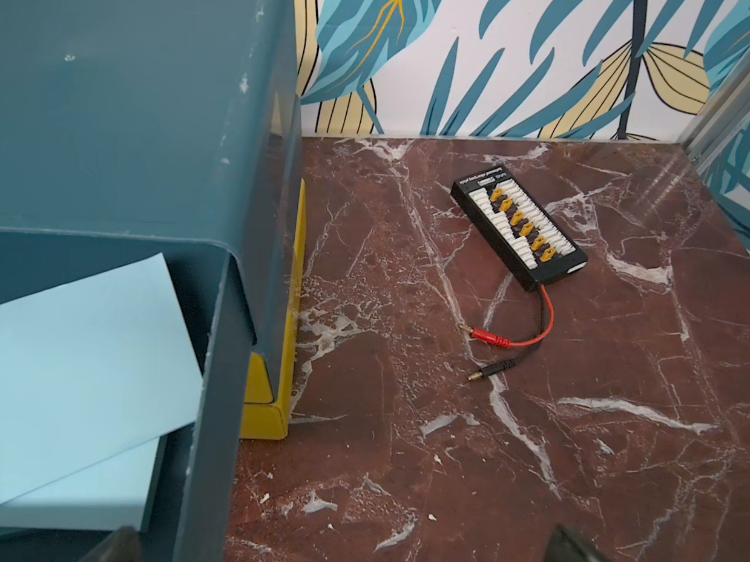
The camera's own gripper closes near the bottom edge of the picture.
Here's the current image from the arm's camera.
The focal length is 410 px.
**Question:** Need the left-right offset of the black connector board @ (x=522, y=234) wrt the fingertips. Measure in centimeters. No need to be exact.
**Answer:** 18 right

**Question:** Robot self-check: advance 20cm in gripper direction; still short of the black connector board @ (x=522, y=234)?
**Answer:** yes

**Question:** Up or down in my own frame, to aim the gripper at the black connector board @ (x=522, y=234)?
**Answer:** down

